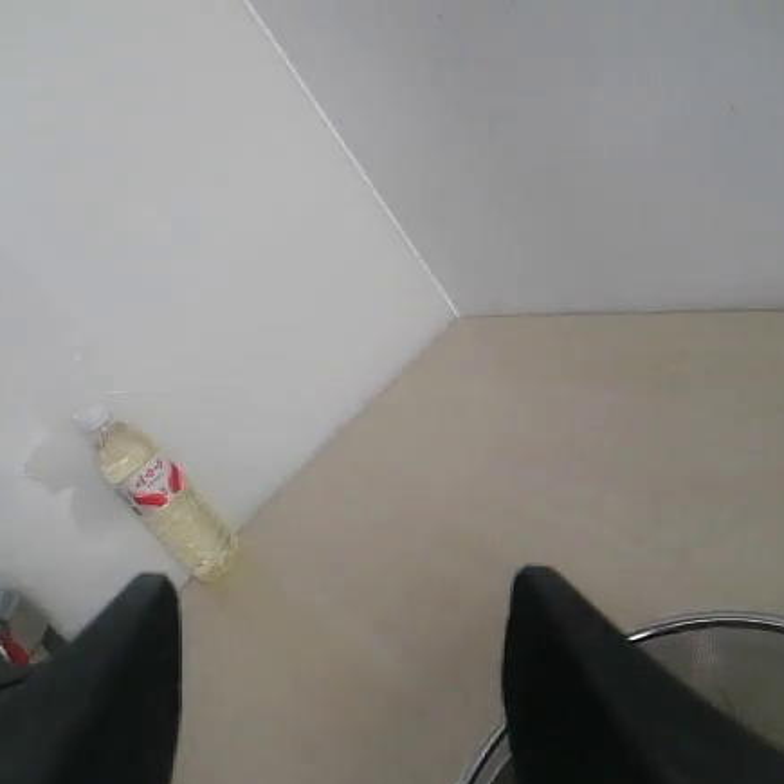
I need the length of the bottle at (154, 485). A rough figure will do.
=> ~23 cm
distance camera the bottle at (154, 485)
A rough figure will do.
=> ~90 cm
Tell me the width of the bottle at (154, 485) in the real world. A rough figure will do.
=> ~6 cm
